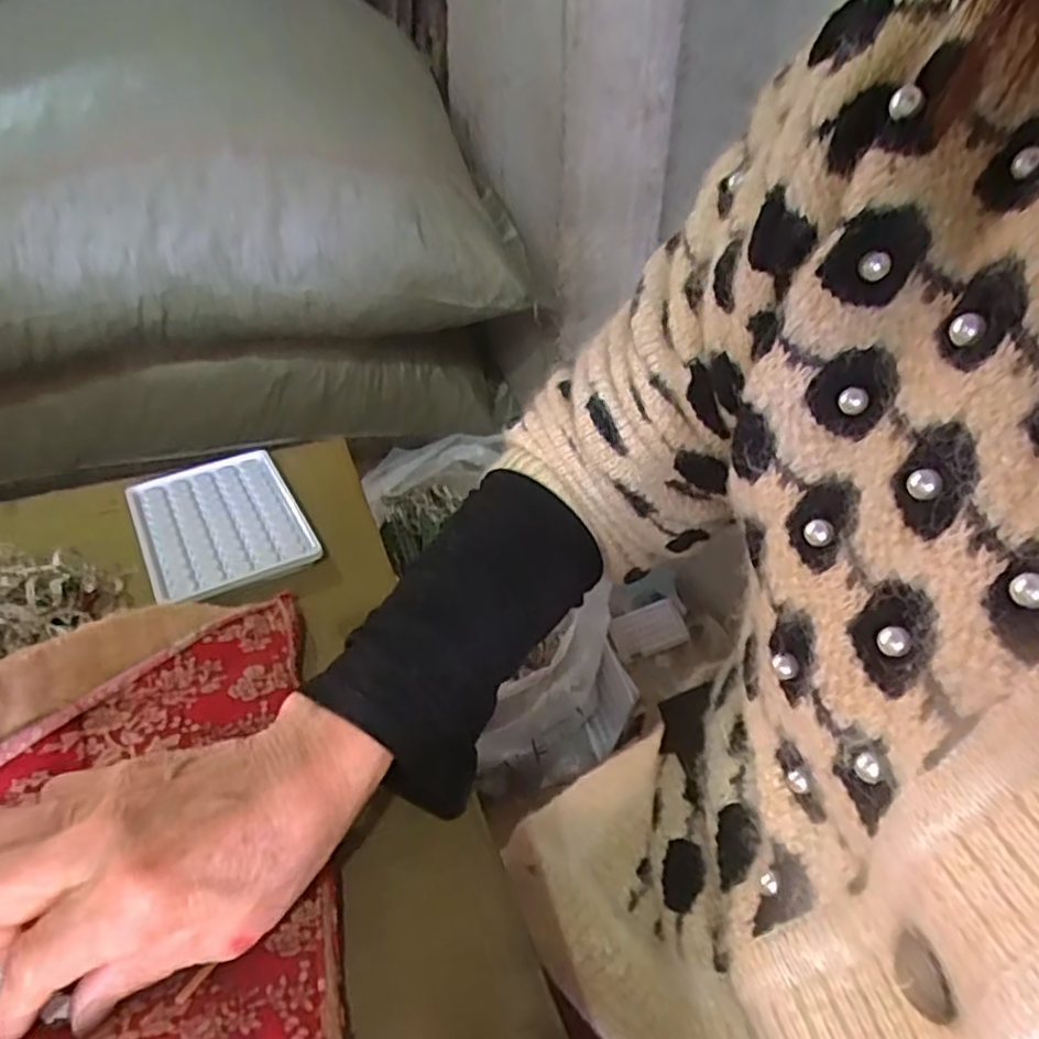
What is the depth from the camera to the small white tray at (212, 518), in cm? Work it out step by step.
Edge pixels: (141, 552), (299, 504)
True size across the line of sight ≈ 10.5 cm
Size in the image = sqrt((299 - 141)^2 + (552 - 504)^2) = 165 px
Focal length ≈ 730 px
Depth = focal length * true size / size in the image = 730 * 10.5 / 165 = 46.5 cm
